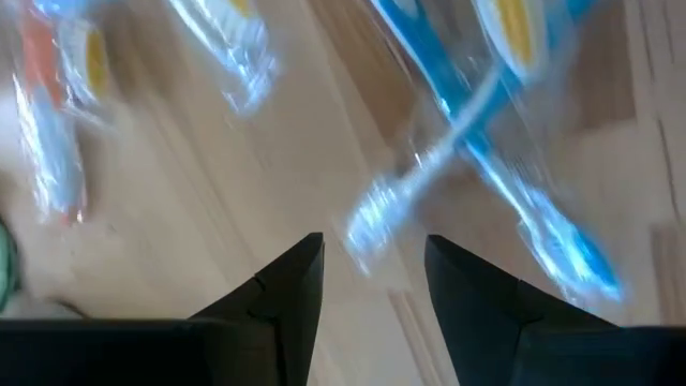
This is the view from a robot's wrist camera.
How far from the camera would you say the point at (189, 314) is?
183 mm
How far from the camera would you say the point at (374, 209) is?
137 mm
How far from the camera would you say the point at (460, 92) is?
114 mm
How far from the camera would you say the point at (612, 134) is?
110 mm
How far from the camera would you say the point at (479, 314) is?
72 mm
